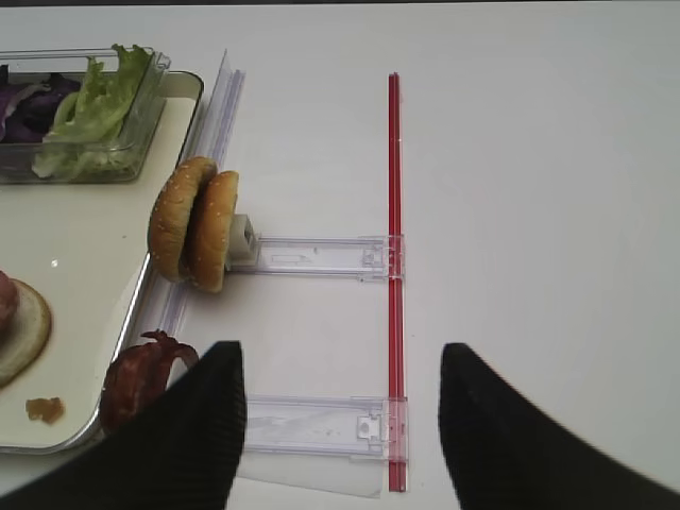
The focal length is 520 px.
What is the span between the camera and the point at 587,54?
548 mm

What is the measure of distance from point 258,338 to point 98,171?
0.214m

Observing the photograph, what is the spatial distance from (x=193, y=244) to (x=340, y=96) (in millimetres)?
253

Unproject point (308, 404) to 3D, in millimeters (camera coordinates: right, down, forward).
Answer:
(-22, 108, 340)

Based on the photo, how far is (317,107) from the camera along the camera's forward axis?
515 millimetres

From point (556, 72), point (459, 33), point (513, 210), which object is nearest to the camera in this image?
point (513, 210)

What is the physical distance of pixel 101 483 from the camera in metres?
0.067

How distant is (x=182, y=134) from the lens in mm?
496

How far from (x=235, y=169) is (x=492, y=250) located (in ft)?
0.770

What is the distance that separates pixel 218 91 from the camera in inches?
20.82

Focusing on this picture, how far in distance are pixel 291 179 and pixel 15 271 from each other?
231 millimetres

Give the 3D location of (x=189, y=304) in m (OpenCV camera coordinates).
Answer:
(-0.114, 0.049, 0.388)

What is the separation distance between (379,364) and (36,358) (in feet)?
0.783

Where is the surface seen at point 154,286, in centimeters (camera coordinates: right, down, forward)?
(-14.4, 3.6, 39.8)

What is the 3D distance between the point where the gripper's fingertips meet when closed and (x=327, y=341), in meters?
0.250

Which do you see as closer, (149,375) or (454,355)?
(454,355)

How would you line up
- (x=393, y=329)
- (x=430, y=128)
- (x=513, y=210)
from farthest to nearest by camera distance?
(x=430, y=128)
(x=513, y=210)
(x=393, y=329)

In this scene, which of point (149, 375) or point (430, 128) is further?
point (430, 128)

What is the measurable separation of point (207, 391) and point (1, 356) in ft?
1.097

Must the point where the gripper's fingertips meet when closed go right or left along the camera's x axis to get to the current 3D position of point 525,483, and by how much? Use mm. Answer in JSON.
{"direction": "right", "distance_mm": 24}

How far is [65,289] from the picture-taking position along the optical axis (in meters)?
0.398

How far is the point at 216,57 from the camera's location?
1.874ft

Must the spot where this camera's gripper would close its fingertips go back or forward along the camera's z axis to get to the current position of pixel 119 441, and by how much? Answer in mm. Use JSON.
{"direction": "back", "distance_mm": 41}

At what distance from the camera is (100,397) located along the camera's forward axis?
0.309 m

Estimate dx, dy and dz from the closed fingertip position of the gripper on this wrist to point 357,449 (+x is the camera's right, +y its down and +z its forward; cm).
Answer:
(0.9, 9.8, 20.3)

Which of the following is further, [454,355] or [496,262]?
[496,262]

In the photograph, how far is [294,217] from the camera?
0.433 metres
